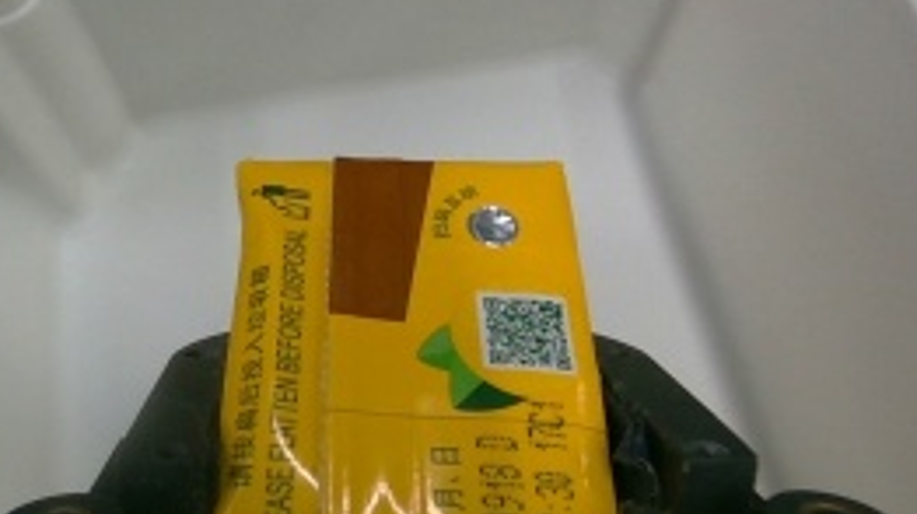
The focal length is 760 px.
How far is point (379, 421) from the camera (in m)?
0.080
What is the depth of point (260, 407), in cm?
8.1
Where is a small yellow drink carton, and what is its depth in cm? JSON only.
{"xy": [414, 459], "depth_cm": 7.8}
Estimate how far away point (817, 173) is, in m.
0.158
